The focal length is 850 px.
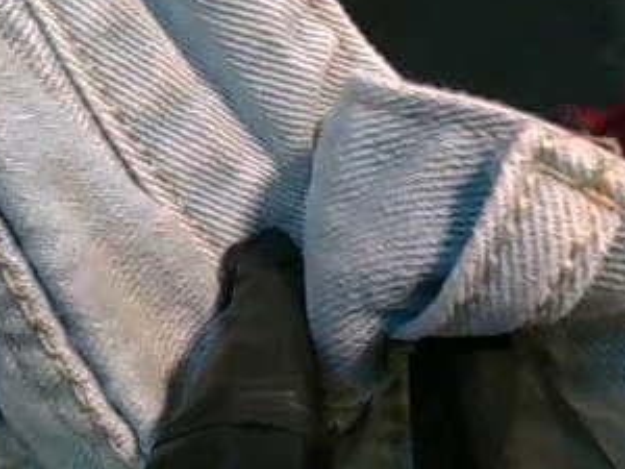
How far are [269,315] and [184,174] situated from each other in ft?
0.098

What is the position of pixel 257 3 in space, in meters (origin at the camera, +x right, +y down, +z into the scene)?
(-0.006, -0.027, 0.095)

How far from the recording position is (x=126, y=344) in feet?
0.301

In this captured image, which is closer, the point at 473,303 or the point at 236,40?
the point at 473,303

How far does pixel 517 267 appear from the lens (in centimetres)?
6.6

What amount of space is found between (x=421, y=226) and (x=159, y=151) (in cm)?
3.9

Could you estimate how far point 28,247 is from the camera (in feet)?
0.294

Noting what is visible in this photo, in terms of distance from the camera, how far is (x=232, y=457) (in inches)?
2.48

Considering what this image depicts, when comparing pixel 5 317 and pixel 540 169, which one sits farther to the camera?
pixel 5 317

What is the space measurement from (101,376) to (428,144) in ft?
0.146

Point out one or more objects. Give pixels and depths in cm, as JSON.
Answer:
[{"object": "jeans", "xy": [442, 228], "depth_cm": 6.9}]

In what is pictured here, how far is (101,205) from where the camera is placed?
0.093 m

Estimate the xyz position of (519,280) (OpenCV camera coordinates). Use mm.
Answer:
(16, 4, 67)

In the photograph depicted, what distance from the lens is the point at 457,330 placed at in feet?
0.233

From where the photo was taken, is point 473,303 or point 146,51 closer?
point 473,303

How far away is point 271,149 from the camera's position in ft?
0.325

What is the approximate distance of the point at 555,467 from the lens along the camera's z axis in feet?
0.210
